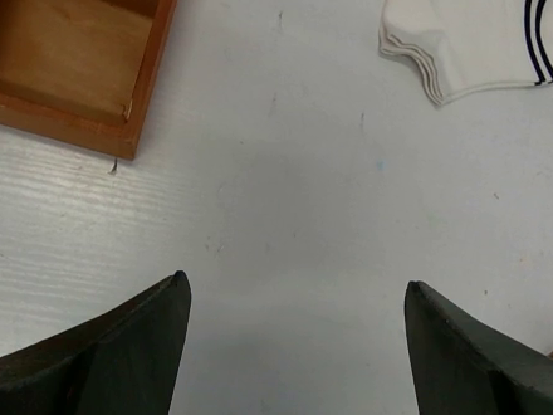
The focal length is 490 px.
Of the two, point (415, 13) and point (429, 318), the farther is point (415, 13).
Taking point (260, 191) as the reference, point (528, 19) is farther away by 2.6 inches.
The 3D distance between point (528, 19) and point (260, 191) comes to 10.4 inches.
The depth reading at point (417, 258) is 13.7 inches.
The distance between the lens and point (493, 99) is 14.9 inches.
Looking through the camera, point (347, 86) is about 13.5 inches away.
